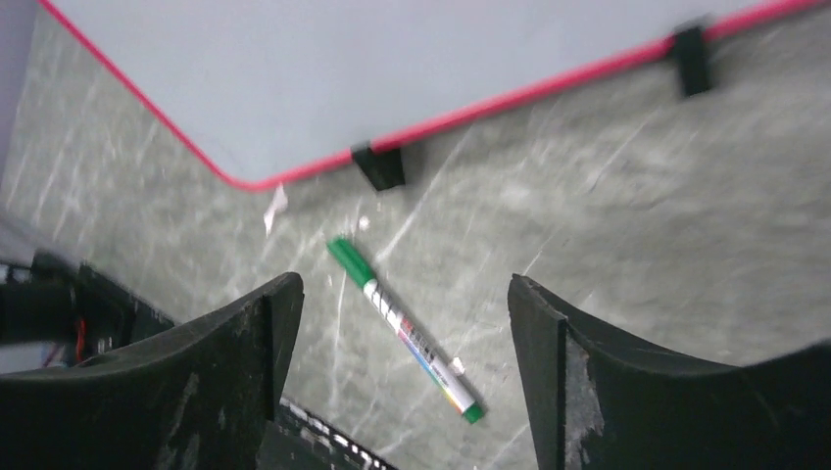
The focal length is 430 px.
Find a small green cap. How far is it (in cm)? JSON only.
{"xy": [474, 413], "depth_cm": 22.8}
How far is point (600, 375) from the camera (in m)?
0.076
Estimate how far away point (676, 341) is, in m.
0.192
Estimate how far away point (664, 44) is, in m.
0.176
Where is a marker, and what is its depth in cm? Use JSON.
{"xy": [341, 249], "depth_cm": 27.7}
